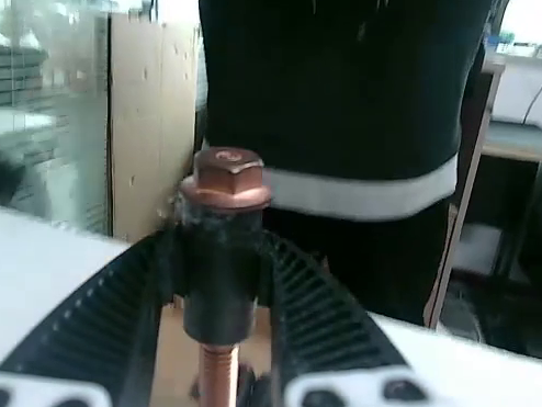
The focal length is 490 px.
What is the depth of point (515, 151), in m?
1.281
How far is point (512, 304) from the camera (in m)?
1.728
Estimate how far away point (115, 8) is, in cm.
114.7
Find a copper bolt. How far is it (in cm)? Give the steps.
Location: (218, 373)
Endpoints: (200, 388), (236, 388)
Size in pixels = 236 − 200 = 36 px
Physical size ≈ 1.1 cm
Depth = focal length × physical size / size in pixels = 490 × 1.1 / 36 = 15.0 cm
